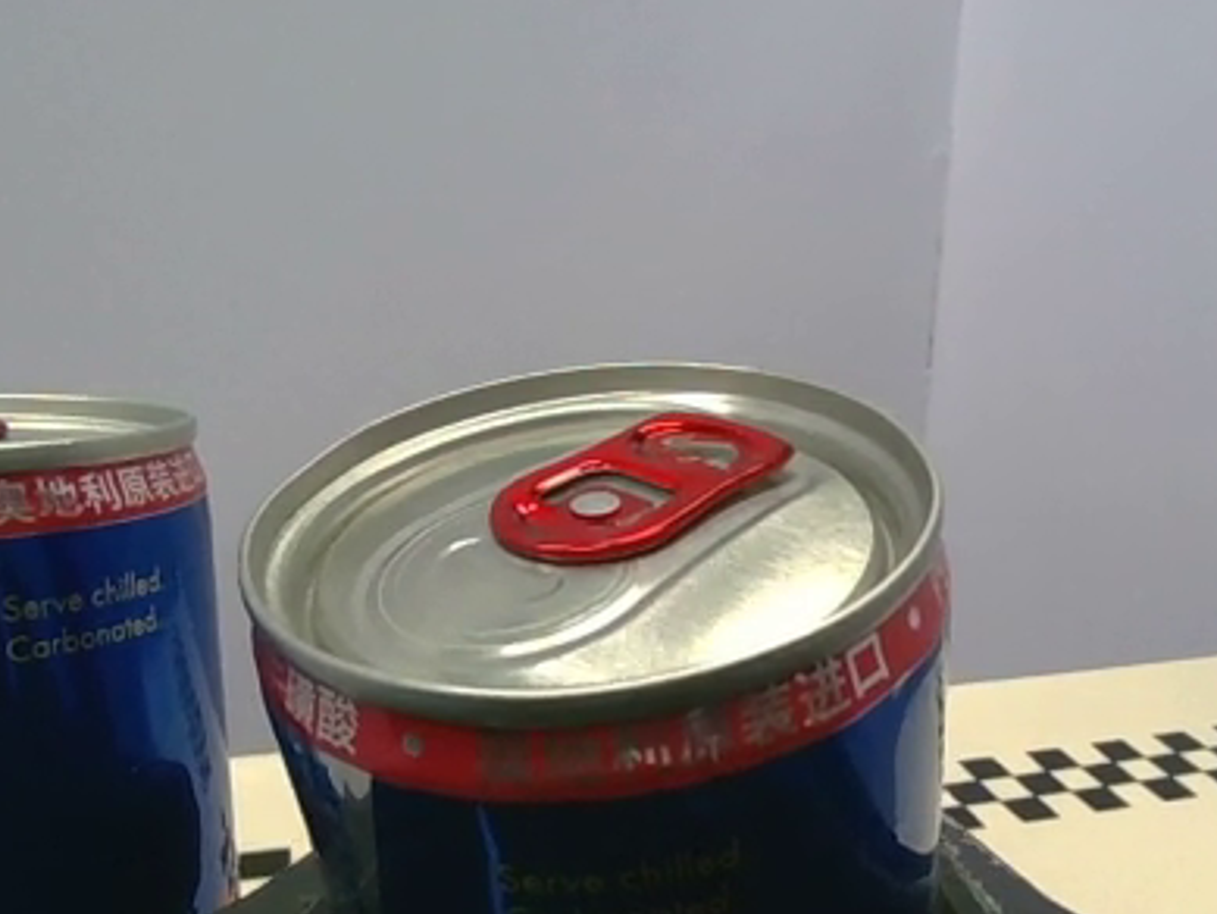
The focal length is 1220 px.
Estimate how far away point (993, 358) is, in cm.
63.5
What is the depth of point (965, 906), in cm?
10.9
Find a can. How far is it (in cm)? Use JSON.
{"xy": [599, 627], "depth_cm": 9.0}
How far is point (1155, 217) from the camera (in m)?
0.548
